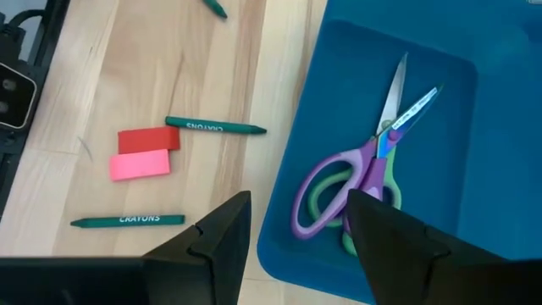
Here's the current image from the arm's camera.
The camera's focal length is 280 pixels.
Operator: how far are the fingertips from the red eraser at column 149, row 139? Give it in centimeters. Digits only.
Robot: 17.1
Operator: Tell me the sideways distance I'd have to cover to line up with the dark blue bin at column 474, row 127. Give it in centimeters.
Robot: 18.3 to the right
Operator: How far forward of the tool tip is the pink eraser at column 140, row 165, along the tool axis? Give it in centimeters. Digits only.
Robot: 11.3
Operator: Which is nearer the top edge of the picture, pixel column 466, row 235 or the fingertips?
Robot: the fingertips
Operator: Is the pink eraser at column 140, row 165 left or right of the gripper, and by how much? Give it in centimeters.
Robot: 12.1 to the left
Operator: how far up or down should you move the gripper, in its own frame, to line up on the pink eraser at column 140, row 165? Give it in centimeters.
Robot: 3.3 down
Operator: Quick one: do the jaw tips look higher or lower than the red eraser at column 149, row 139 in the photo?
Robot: lower
